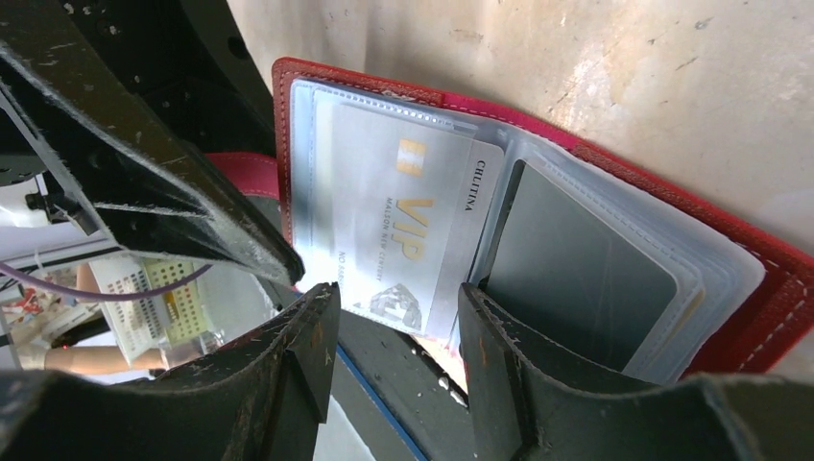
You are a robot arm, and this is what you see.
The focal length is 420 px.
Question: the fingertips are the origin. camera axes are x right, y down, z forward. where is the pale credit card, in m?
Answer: (0.006, -0.040, -0.013)

